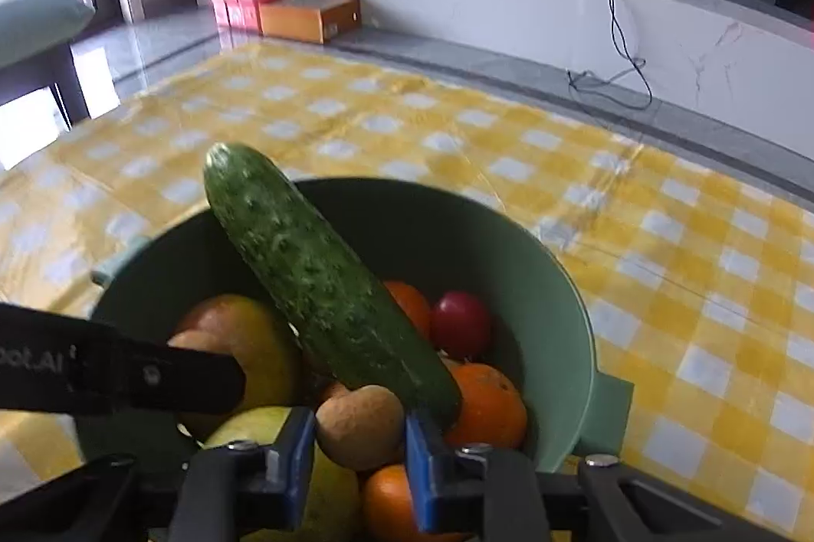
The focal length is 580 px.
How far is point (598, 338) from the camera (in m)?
0.300
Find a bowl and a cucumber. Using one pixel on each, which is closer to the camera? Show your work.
Bowl: pixel (431, 238), depth ≈ 27.7 cm
Cucumber: pixel (346, 318), depth ≈ 21.0 cm
Comparison: 21.0 < 27.7
Closer: cucumber
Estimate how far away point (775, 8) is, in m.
1.239
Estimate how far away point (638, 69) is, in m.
1.414
